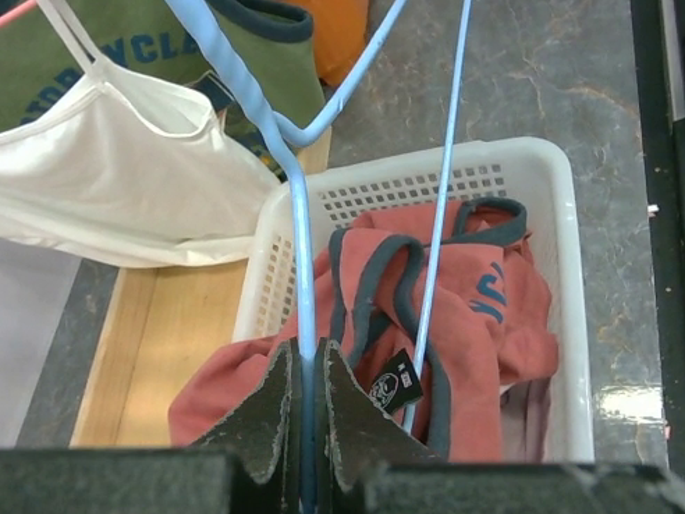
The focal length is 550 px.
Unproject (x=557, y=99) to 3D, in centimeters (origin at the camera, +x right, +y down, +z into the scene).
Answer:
(21.4, -15.7, 56.1)

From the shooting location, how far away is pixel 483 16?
2.161 ft

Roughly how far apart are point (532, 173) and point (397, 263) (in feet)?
0.458

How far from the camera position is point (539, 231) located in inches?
17.34

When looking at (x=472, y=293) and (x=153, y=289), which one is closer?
(x=472, y=293)

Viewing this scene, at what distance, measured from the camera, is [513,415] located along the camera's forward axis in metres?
0.397

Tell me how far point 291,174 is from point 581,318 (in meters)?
0.280

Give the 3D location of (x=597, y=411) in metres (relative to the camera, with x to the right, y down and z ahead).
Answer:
(0.194, 0.118, 0.416)

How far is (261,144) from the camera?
590 millimetres

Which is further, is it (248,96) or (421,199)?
(421,199)

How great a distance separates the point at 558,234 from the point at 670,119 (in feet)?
0.732

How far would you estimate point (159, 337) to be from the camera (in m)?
0.628

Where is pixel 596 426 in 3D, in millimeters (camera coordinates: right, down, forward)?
(191, 128, 412)

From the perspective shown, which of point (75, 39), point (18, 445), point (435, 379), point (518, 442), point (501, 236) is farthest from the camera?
point (18, 445)

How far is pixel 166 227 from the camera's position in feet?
1.689

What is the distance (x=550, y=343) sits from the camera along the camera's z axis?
1.198 ft

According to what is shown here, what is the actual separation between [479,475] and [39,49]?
1.700ft

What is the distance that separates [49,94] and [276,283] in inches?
10.28

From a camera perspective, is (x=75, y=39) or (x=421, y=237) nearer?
(x=75, y=39)

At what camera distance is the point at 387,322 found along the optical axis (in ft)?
1.181

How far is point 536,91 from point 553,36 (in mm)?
73

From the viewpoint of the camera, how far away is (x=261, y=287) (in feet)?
1.578

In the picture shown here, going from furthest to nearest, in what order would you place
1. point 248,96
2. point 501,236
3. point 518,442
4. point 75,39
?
point 501,236 > point 518,442 > point 75,39 > point 248,96
